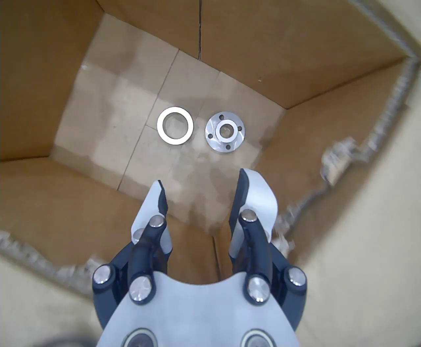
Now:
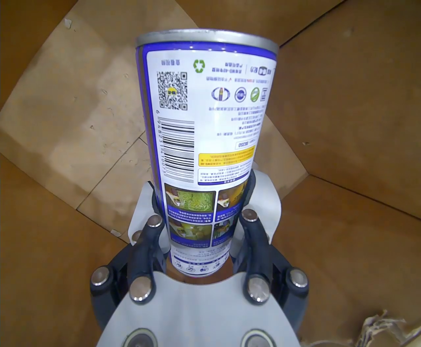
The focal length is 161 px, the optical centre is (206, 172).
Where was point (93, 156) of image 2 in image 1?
[119, 147]
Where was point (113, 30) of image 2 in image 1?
[111, 62]
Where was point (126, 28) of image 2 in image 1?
[119, 58]
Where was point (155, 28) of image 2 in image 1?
[136, 51]
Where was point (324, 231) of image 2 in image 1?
[298, 139]
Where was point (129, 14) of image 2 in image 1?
[118, 49]
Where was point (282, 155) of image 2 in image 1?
[256, 105]
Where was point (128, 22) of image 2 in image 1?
[119, 54]
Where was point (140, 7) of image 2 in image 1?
[123, 43]
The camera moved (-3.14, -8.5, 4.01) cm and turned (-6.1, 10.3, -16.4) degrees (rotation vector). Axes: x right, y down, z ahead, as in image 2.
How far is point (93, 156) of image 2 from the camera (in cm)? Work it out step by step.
In image 1: (119, 147)
Lens distortion: small
With the camera's turn undone = (119, 147) rotated by (6.1, -10.3, 16.4) degrees = (89, 93)
Shift in y = 93 − 156 = -63 px
Pixels from centre = 93 − 172 = -79 px
Depth = (focal length × move down − pixels from centre × move ahead) / shift = (161 × (-8.5) − (-79) × 4.01) / (-63) = (-1368.5 − (-316.79)) / (-63) = -1051.71 / (-63) = 16.7 cm
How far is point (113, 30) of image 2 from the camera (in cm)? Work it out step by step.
In image 1: (111, 62)
Lens distortion: too large to triangulate
Estimated depth ≈ 13.3 cm
